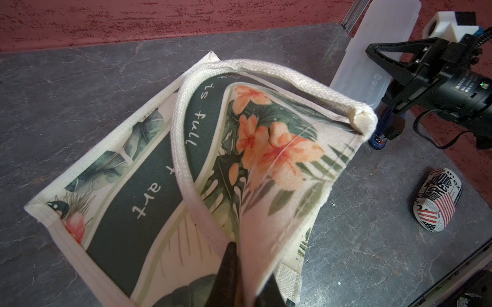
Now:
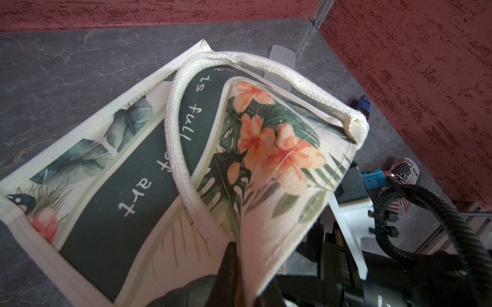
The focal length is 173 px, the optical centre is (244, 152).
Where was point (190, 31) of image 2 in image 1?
[225, 40]
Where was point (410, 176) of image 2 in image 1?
[450, 188]
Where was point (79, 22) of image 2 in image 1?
[131, 35]
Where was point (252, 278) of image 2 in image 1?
on the gripper
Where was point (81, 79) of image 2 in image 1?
[133, 86]
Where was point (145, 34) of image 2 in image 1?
[185, 44]
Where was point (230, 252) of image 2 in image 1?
on the gripper
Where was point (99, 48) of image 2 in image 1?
[147, 58]
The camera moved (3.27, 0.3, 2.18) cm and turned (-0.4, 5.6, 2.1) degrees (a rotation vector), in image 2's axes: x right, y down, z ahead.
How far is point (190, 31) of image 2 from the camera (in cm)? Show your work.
Same point in image 1: (225, 40)
Lens distortion: small, but non-square pixels can throw off triangulation
Estimated depth ≈ 47.0 cm
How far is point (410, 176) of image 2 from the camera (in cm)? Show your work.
Same point in image 1: (450, 188)
Lens distortion: small
Corrected for the turn = (450, 188) rotated by (0.4, -5.6, -2.1) degrees = (414, 177)
Parallax in x = 414 - 410 = 4 px, too small to triangulate
Estimated depth ≈ 38.8 cm
